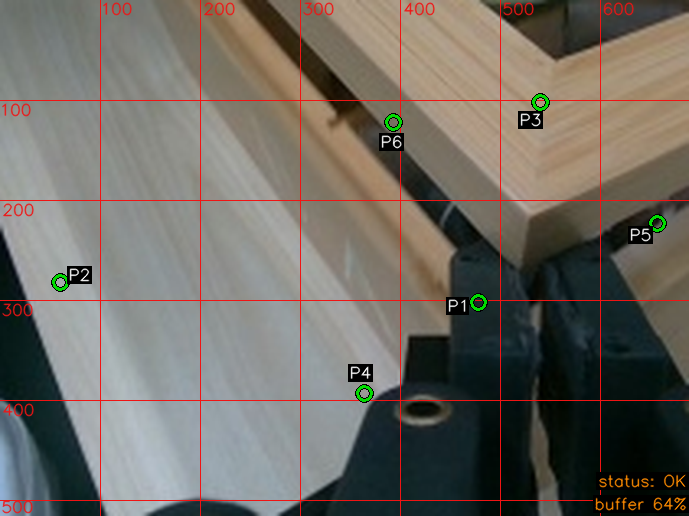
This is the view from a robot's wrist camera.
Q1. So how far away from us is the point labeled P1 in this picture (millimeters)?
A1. 86 millimeters

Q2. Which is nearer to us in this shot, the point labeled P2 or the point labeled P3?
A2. the point labeled P3

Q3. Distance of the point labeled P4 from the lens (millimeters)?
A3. 210 millimeters

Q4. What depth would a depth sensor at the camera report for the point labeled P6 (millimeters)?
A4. 126 millimeters

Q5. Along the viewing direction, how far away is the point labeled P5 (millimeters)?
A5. 126 millimeters

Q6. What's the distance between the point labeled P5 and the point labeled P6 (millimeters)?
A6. 53 millimeters

